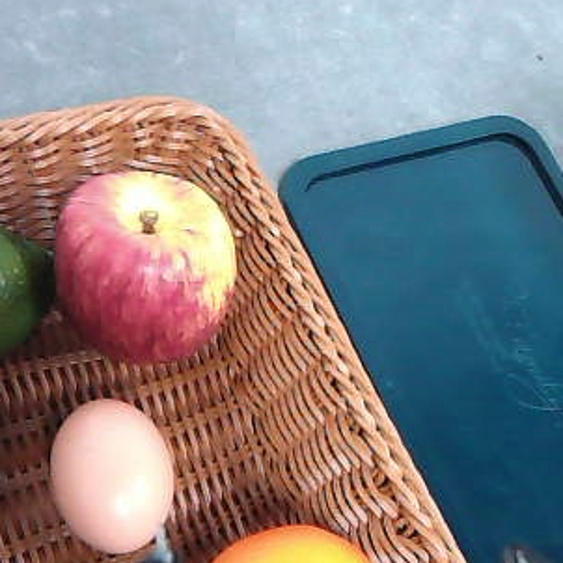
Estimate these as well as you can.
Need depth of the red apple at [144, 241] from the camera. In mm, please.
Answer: 313
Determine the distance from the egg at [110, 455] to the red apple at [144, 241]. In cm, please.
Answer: 8
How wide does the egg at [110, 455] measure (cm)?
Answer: 4
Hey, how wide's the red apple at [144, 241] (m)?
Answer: 0.07
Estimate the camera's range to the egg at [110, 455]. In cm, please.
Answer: 31
